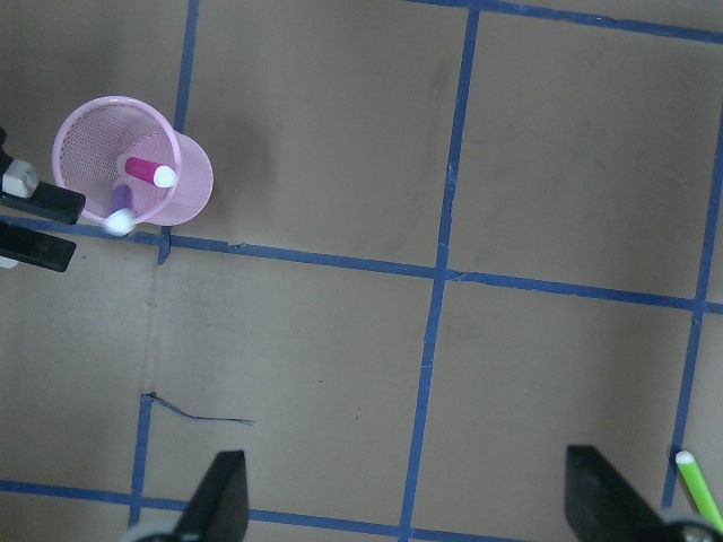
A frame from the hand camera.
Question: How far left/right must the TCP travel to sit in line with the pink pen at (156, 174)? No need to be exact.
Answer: 15 cm to the left.

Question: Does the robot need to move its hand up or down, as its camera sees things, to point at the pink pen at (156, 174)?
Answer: Go up to aim at the pink pen at (156, 174).

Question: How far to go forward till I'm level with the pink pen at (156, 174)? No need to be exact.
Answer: Still 20 cm.

